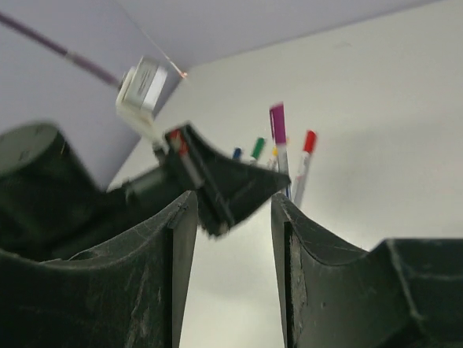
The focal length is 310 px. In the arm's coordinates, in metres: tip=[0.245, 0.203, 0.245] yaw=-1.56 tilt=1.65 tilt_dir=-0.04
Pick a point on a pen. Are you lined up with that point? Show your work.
Pen: at (299, 187)
Spot straight below the gripper: (374, 327)
Gap right in the picture ≈ -0.051 m
Gap up in the picture ≈ 0.191 m
Picture right, in the arm's axes = (cos(yaw), sin(yaw)) = (cos(-1.56), sin(-1.56)) = (0.011, -1.000)
Picture up, in the arm's axes = (-sin(yaw), cos(yaw)) = (1.000, 0.011)
Move = gap right · picture right + gap up · picture up = -0.051 · (0.011, -1.000) + 0.191 · (1.000, 0.011) = (0.190, 0.053) m
Target = tip + move = (0.245, 0.203) + (0.190, 0.053) = (0.435, 0.256) m
Distance to move = √(0.190² + 0.053²) = 0.197 m
Lined up (within 0.02 m)? 0.197 ≥ 0.02, so no
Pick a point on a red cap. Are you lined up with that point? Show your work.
Red cap: at (311, 138)
Spot straight below the gripper: (374, 327)
Gap right in the picture ≈ -0.017 m
Gap up in the picture ≈ 0.270 m
Picture right, in the arm's axes = (cos(yaw), sin(yaw)) = (cos(-1.56), sin(-1.56)) = (0.011, -1.000)
Picture up, in the arm's axes = (-sin(yaw), cos(yaw)) = (1.000, 0.011)
Move = gap right · picture right + gap up · picture up = -0.017 · (0.011, -1.000) + 0.270 · (1.000, 0.011) = (0.270, 0.020) m
Target = tip + move = (0.245, 0.203) + (0.270, 0.020) = (0.515, 0.223) m
Distance to move = √(0.270² + 0.020²) = 0.271 m
Lined up (within 0.02 m)? 0.271 ≥ 0.02, so no
